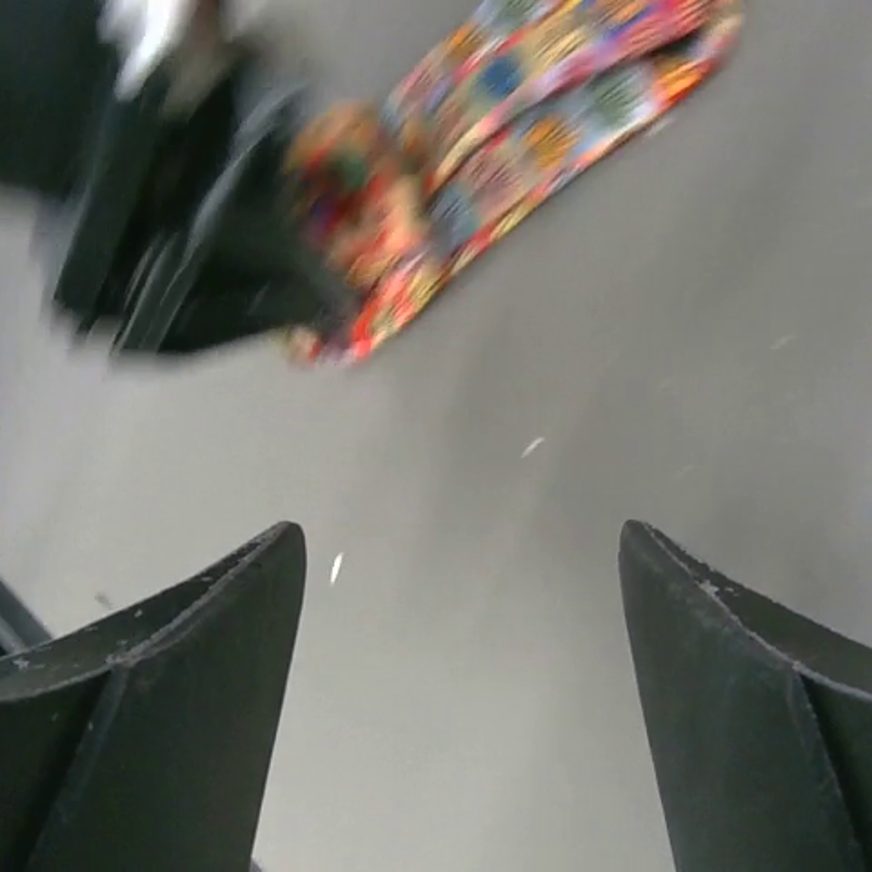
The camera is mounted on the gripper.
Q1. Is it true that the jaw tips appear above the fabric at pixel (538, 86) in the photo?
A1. No.

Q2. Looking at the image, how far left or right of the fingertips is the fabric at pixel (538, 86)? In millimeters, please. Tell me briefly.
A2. About 23 mm right, I think.

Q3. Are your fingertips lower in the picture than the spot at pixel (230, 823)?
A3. No.

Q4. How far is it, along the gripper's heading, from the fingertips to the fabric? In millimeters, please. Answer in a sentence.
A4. That'd be 153 mm.

